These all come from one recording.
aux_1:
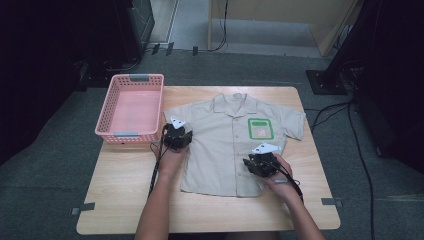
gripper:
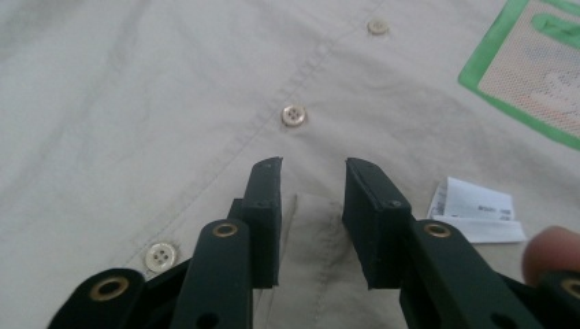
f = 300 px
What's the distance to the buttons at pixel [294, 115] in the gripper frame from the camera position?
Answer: 0.133 metres
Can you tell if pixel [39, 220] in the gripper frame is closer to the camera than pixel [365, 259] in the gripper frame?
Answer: No
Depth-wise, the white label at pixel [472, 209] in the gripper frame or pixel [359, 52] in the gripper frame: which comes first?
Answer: The white label at pixel [472, 209] in the gripper frame
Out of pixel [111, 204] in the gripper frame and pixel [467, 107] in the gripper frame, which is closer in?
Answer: Pixel [111, 204] in the gripper frame
